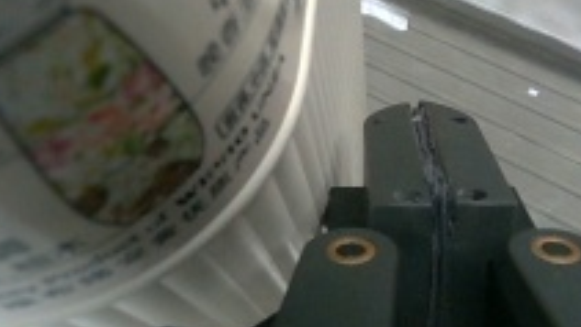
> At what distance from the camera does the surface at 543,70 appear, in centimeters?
18.5 centimeters.
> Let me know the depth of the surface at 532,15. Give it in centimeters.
18.8 centimeters.
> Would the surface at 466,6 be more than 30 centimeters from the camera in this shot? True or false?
False.
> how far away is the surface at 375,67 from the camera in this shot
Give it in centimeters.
19.5 centimeters.
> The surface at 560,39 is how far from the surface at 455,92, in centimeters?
4.1 centimeters.
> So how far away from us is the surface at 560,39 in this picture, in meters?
0.187 meters.
